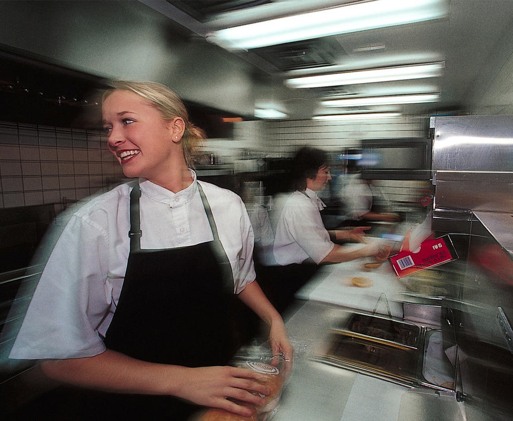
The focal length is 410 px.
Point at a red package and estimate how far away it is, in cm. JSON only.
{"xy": [423, 256], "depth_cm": 166.7}
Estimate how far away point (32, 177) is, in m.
1.709
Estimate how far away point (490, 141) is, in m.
1.736
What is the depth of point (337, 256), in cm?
230.6
